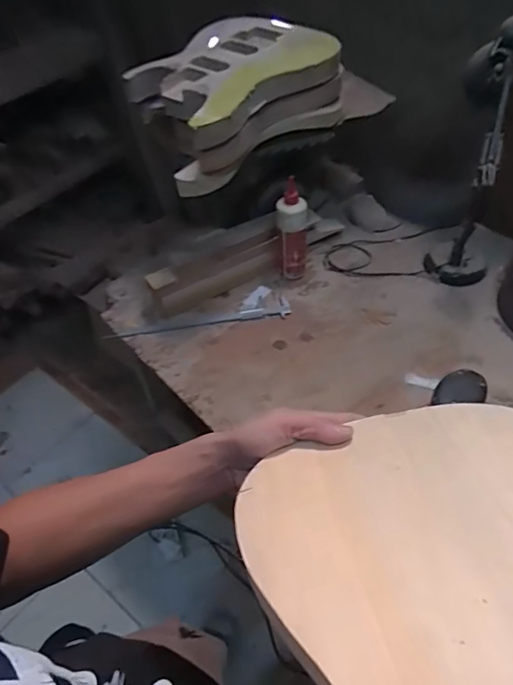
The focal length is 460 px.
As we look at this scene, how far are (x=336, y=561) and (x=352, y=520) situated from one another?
0.121 ft

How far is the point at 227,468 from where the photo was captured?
42.1cm

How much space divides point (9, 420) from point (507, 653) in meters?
1.844

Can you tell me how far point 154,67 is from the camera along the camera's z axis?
0.941 metres

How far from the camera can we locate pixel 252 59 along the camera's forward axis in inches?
36.96

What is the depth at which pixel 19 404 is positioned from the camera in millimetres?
1800

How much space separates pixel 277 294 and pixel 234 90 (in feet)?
1.368

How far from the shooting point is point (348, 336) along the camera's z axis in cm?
100.8

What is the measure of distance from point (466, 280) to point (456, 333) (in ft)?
0.562

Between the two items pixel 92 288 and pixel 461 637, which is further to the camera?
pixel 92 288

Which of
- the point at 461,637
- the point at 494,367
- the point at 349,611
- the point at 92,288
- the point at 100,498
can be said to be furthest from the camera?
the point at 92,288

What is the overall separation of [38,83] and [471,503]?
72.52 inches

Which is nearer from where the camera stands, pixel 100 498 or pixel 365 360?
pixel 100 498

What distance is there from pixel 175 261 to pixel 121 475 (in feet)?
2.309

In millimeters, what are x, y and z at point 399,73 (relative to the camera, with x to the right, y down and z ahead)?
(405, -734, 1376)

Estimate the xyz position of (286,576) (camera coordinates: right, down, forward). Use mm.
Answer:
(22, 169, 312)

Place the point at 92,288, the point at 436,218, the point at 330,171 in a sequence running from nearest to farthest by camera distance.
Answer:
the point at 436,218 < the point at 330,171 < the point at 92,288

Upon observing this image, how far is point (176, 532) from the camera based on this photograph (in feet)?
4.537

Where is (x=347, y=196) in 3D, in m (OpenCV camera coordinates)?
(0.265, -0.403, 1.375)

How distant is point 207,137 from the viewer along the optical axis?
2.709 feet

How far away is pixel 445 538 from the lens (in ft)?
1.046

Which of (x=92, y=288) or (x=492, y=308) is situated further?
(x=92, y=288)

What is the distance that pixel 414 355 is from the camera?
94.0cm
